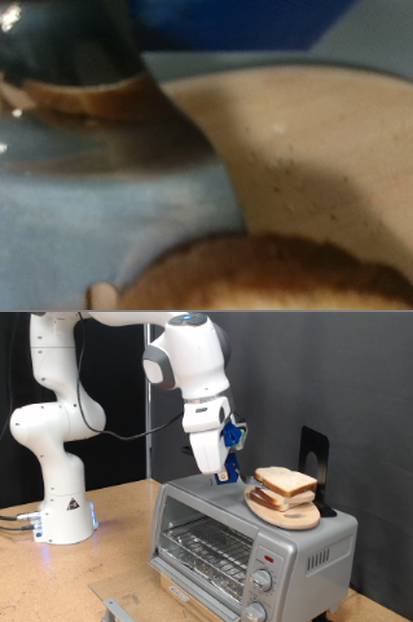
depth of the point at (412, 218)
The camera is 122 millimeters from the point at (412, 218).
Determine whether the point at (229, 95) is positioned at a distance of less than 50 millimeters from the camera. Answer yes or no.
no
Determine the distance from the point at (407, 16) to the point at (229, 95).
It's about 53 millimeters.
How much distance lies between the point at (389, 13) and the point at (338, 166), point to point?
41 millimeters
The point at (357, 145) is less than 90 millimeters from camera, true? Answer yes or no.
no
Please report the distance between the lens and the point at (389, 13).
Around 129 millimeters.
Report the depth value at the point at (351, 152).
Looks like 115 millimeters.
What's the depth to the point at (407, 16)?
130 millimeters, roughly.
